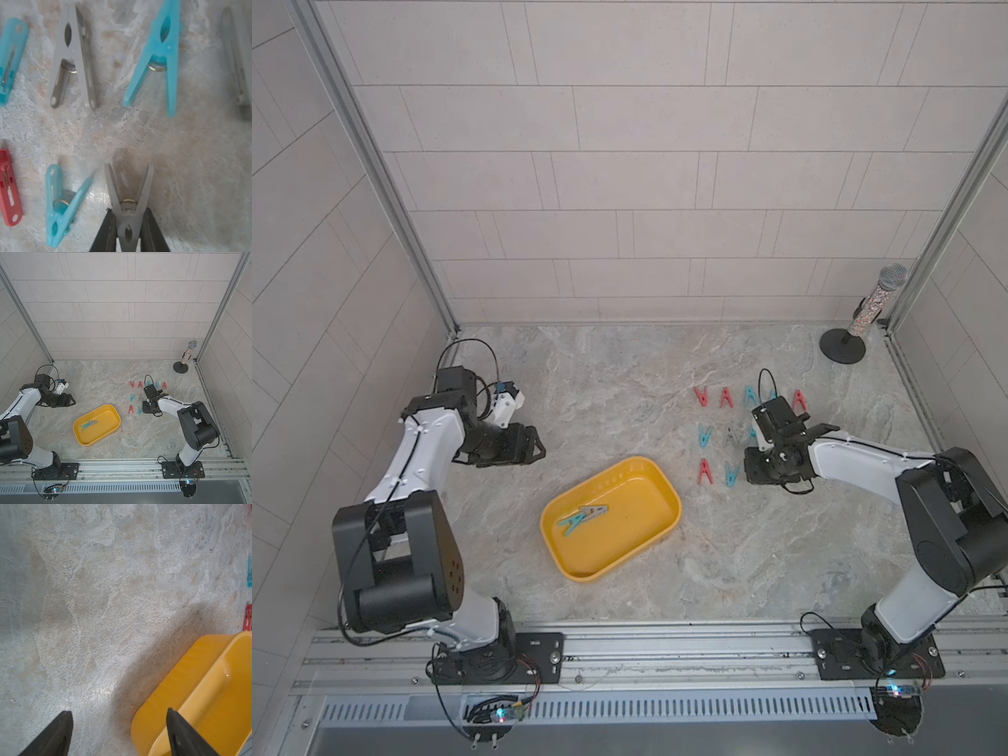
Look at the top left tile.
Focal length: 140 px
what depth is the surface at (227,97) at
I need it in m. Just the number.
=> 0.081
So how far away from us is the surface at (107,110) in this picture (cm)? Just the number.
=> 9.6
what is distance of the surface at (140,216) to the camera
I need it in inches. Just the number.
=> 3.1
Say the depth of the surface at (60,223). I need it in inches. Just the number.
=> 3.8
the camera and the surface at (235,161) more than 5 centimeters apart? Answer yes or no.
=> Yes
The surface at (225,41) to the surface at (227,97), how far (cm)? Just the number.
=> 2.8
